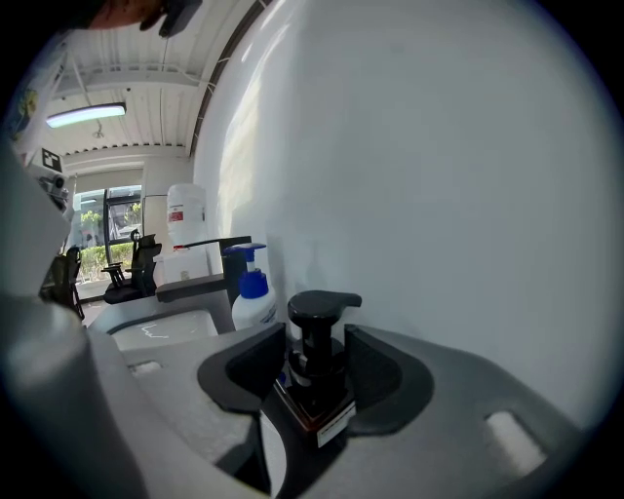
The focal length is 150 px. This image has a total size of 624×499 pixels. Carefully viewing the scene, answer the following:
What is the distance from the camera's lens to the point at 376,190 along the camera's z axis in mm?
110

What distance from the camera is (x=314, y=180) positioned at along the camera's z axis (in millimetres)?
156

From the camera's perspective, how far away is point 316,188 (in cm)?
15.5

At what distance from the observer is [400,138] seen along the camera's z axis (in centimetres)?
8.8

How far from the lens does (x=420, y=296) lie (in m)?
0.095

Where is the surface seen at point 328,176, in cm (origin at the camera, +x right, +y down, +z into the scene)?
(1.6, -7.6, 14.2)

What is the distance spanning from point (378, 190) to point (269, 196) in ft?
0.580

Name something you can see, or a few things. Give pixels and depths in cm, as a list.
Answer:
- dark bottle [315,366]: 9.5 cm

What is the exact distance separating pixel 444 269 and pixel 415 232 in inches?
1.31

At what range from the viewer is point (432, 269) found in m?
0.088

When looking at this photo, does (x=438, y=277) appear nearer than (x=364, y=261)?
Yes

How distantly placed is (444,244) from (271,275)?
9.61 inches

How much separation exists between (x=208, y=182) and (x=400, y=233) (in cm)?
102.4

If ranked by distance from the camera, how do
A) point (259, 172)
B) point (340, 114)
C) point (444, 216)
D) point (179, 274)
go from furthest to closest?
1. point (179, 274)
2. point (259, 172)
3. point (340, 114)
4. point (444, 216)

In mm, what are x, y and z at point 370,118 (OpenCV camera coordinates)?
(51, -117, 99)

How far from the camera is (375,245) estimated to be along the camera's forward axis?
0.385 feet

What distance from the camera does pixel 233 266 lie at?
19.9 centimetres
